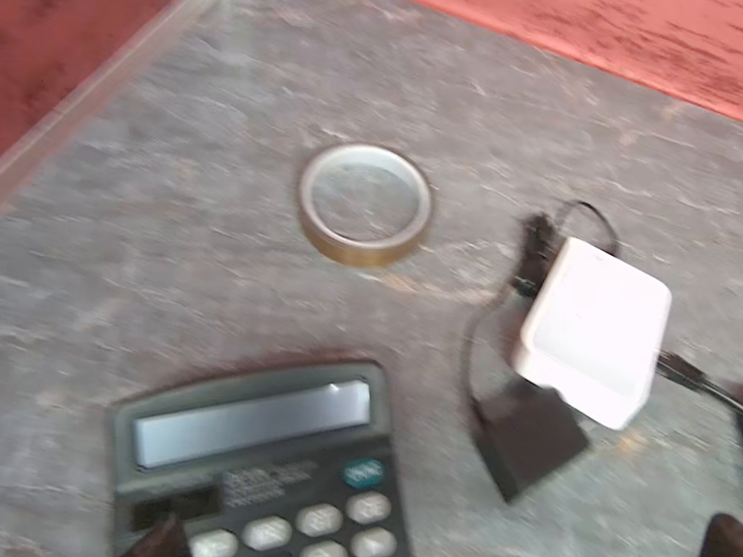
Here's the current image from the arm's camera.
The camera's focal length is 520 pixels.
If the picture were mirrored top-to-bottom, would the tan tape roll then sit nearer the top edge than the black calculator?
no

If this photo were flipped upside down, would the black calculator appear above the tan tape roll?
yes

